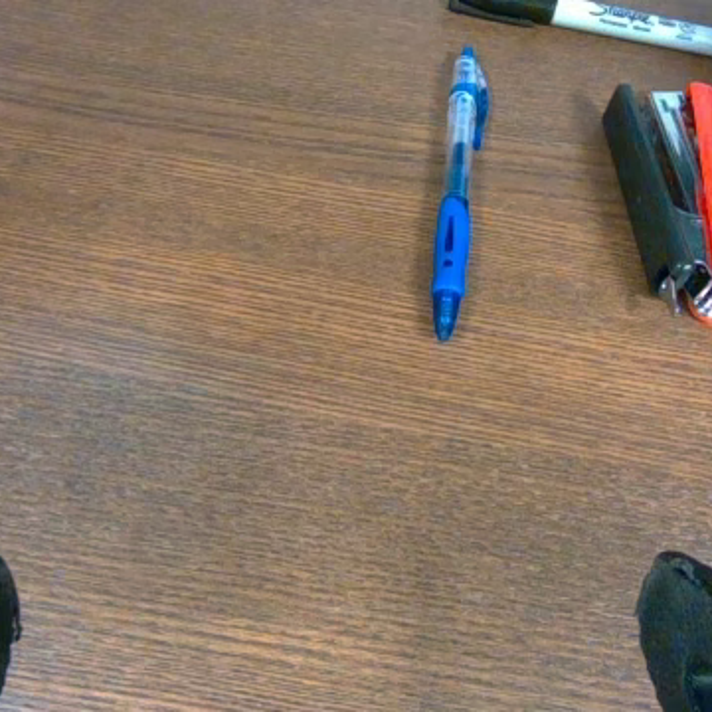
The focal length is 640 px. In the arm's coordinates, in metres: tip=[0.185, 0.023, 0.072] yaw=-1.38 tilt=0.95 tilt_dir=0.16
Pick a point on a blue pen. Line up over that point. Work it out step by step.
Blue pen: at (467, 97)
Going straight down, the gripper lands at: (318, 635)
Gap right in the image ≈ 0.056 m
Gap up in the image ≈ 0.197 m
Image right, in the arm's axes = (cos(yaw), sin(yaw)) = (cos(-1.38), sin(-1.38)) = (0.190, -0.982)
Image up, in the arm's axes = (-sin(yaw), cos(yaw)) = (0.982, 0.190)
Move = gap right × image right + gap up × image up = 0.056 × (0.190, -0.982) + 0.197 × (0.982, 0.190) = (0.204, -0.018) m
New position = tip + move = (0.185, 0.023) + (0.204, -0.018) = (0.389, 0.005) m
Length of the move = √(0.204² + (-0.018)²) = 0.205 m
Lined up before the move (within 0.02 m)? 0.205 ≥ 0.02, so no
